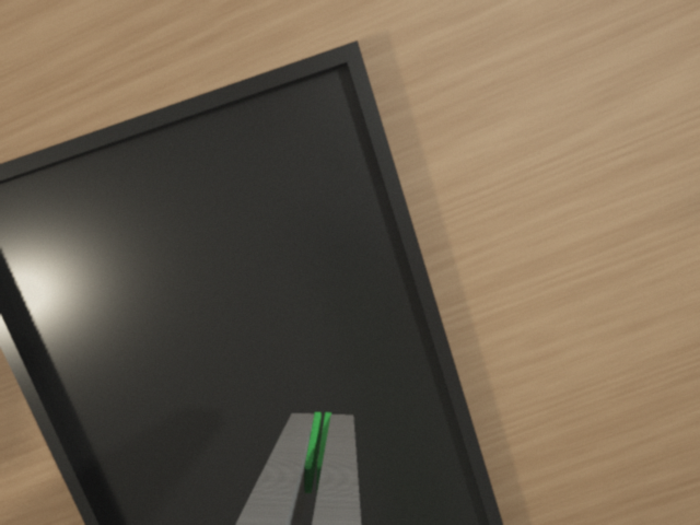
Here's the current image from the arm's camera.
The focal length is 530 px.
Operator: Can you tell how far the tray at pixel [233, 306] is from the camera? Reply in plain English.
Robot: The distance from the camera to the tray at pixel [233, 306] is 24.9 centimeters.
Operator: Can you tell how far the point at [399, 503] is from the camera? Reply in plain English.
Robot: The distance from the camera to the point at [399, 503] is 26.9 centimeters.
Operator: Can you tell how far the point at [140, 465] is from the camera? Reply in plain English.
Robot: The distance from the camera to the point at [140, 465] is 26.6 centimeters.
Operator: Can you tell how far the point at [140, 18] is from the camera? Reply in plain English.
Robot: The distance from the camera to the point at [140, 18] is 22.8 centimeters.
Operator: Can you tell how far the point at [470, 210] is from the camera? Reply in plain English.
Robot: The distance from the camera to the point at [470, 210] is 24.2 centimeters.
Operator: Can you tell how far the point at [427, 324] is from the camera? Reply in plain English.
Robot: The distance from the camera to the point at [427, 324] is 25.0 centimeters.
